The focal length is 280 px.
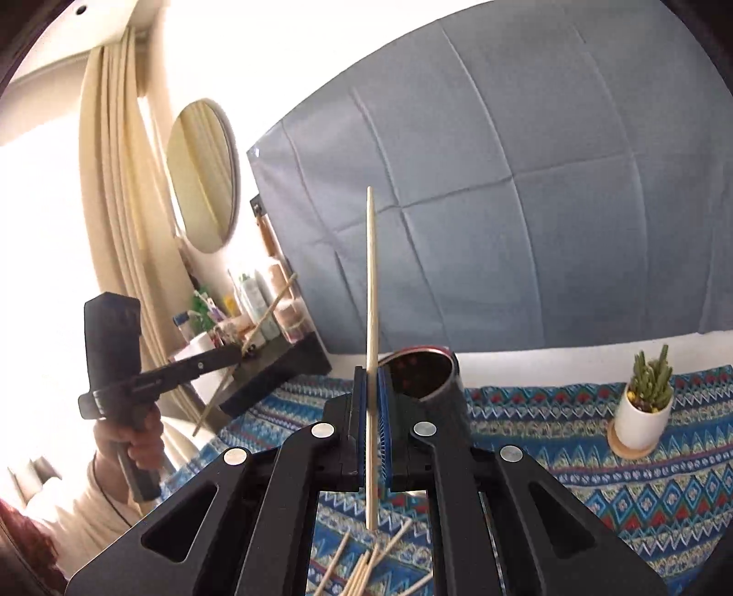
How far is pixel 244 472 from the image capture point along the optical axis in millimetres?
60

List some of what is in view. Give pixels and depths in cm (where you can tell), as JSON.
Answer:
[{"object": "potted cactus", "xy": [646, 403]}, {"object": "round mirror", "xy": [201, 174]}, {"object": "curtain", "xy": [114, 183]}, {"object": "loose chopsticks", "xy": [362, 568]}, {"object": "dark cylindrical holder", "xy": [430, 376], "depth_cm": 31.9}]

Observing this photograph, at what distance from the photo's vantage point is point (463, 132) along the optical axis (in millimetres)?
359

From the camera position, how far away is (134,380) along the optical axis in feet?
0.531

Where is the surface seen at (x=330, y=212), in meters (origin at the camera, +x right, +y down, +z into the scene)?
(-0.076, -0.194, 0.575)

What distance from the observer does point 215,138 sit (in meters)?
0.660

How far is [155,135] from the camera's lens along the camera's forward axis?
912 millimetres

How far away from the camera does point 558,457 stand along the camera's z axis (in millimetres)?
249

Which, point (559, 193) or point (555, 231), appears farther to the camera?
point (555, 231)

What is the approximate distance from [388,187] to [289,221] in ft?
0.967

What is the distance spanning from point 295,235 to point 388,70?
0.439 metres

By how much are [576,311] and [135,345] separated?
60.7 centimetres

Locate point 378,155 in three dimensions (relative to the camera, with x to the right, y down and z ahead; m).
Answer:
(0.023, -0.267, 0.456)

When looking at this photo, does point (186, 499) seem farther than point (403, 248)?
No

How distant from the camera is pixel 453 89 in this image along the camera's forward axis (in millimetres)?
328

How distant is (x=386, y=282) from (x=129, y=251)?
3.338 ft

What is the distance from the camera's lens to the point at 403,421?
0.085 m
